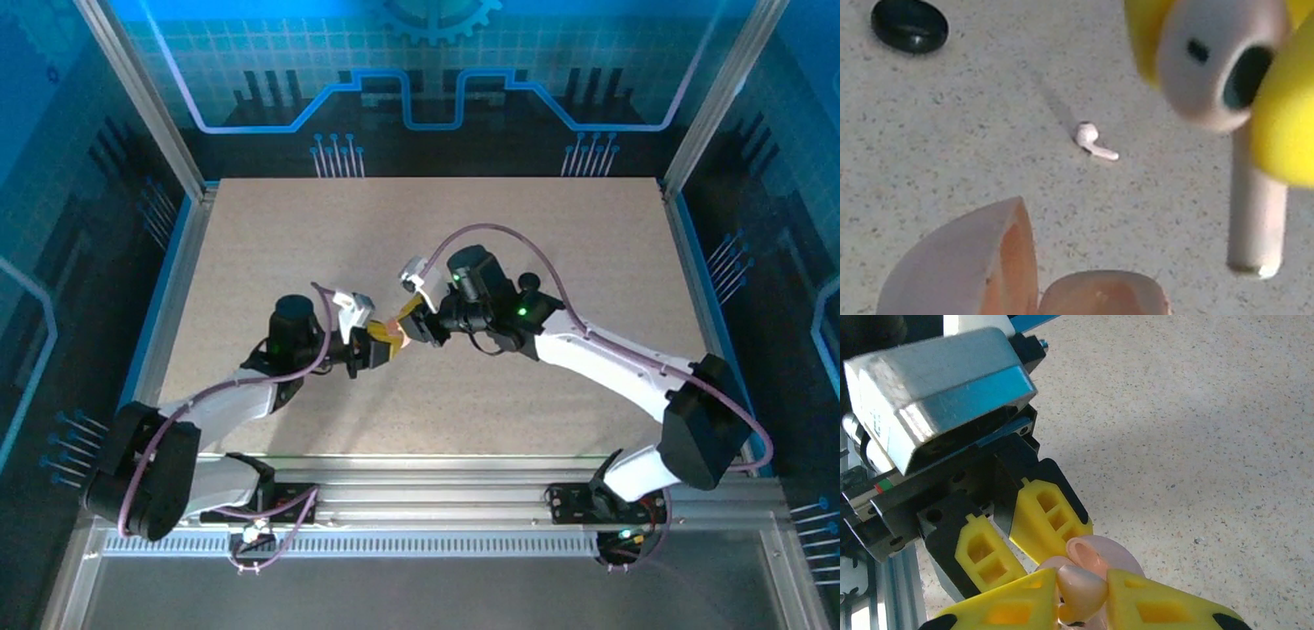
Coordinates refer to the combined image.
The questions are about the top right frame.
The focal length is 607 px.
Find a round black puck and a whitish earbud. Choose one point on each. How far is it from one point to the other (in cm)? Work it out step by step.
Round black puck: at (910, 24), depth: about 38.6 cm
Whitish earbud: at (1223, 47), depth: about 5.4 cm
Difference across the image: about 16.8 cm
Depth difference = 38.6 - 5.4 = 33.2 cm
Total distance = sqrt(difference across the image^2 + depth difference^2) = sqrt(16.8^2 + 33.2^2) = 37.2 cm
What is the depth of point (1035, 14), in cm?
49.8
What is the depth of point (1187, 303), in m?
0.330
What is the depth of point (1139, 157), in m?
0.410
